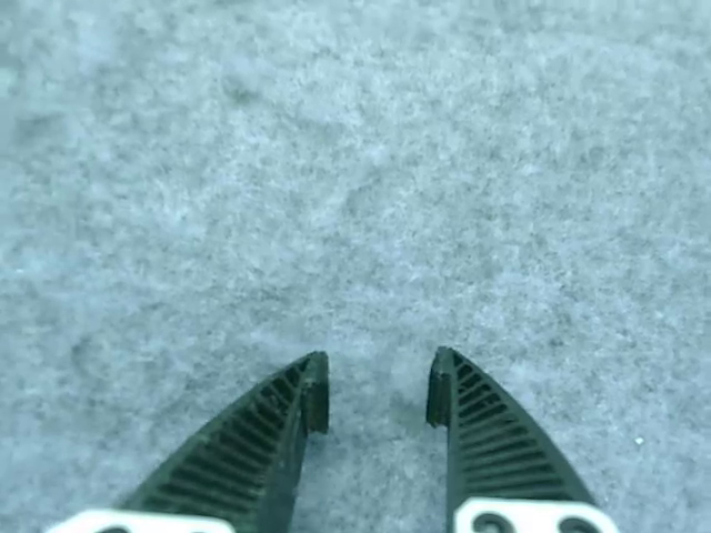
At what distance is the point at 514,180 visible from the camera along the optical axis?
0.450 ft

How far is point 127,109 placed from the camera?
4.98 inches

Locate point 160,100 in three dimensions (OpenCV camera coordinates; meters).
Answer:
(-0.053, -0.042, 0.128)

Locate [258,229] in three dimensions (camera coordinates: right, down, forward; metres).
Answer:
(-0.028, -0.010, 0.126)

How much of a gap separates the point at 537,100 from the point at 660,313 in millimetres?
68

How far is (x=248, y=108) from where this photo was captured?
13.0cm

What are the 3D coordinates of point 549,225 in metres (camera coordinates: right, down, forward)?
(0.049, -0.011, 0.137)

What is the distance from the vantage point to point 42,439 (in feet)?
0.373

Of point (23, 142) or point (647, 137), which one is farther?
point (647, 137)

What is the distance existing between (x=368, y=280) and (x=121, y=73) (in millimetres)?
82

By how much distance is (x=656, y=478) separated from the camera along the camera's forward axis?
130 mm

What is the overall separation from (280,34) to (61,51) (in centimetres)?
5.5

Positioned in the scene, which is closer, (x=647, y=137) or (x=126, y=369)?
(x=126, y=369)

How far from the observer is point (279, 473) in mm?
89

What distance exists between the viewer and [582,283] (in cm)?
13.6

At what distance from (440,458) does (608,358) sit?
0.052 meters

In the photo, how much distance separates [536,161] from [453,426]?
79mm

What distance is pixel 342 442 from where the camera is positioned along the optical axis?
0.122 metres

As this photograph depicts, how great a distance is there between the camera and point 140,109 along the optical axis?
12.7cm

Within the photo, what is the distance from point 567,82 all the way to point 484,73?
0.080 ft
